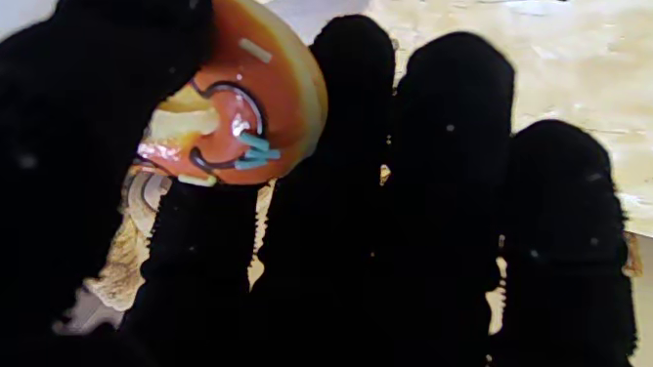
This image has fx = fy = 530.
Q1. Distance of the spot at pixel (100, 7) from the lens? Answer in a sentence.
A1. Measured from the camera, the spot at pixel (100, 7) is 3 inches away.

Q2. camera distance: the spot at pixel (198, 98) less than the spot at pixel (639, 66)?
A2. Yes.

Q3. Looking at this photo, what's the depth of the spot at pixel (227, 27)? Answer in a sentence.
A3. Looking through the camera, the spot at pixel (227, 27) is about 4 inches away.

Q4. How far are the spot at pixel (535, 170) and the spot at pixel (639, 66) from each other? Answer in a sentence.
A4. A straight line from the spot at pixel (535, 170) to the spot at pixel (639, 66) would be 8 inches long.

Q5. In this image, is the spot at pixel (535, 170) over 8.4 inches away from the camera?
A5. No.

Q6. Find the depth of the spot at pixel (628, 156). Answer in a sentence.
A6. The range from the camera to the spot at pixel (628, 156) is 13 inches.

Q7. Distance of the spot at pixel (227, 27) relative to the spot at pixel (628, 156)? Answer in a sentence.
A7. In the real scene, the spot at pixel (628, 156) and the spot at pixel (227, 27) are separated by 12 inches, point to point.

